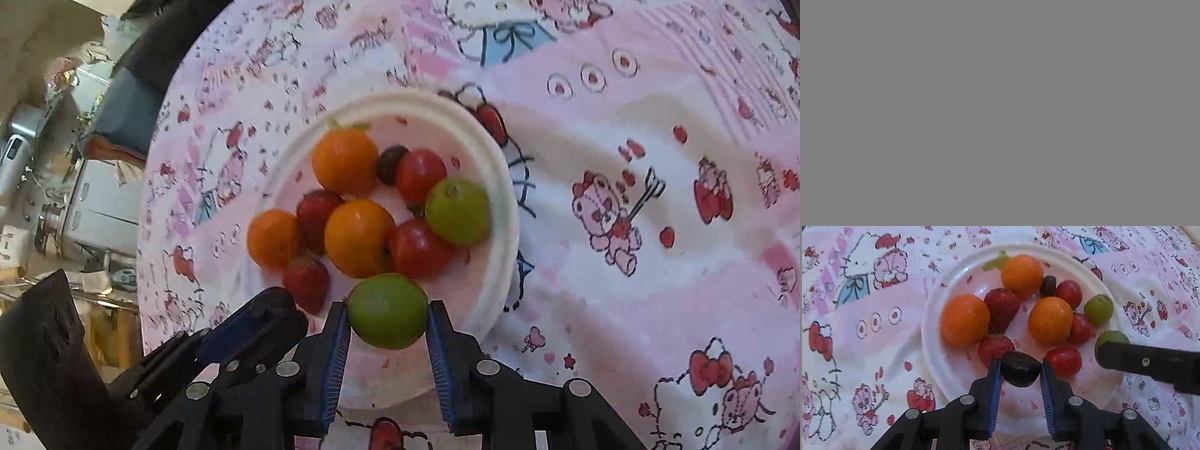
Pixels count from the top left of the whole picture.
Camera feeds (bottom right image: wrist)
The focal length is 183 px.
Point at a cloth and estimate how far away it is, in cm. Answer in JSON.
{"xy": [870, 366], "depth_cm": 12.3}
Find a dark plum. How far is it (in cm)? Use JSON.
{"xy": [1020, 368], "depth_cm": 10.9}
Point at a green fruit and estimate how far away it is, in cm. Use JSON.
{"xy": [1098, 308], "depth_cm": 17.1}
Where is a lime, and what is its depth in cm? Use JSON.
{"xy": [1112, 337], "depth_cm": 12.9}
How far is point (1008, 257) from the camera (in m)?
0.201
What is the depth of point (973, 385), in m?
0.091
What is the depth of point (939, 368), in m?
0.125
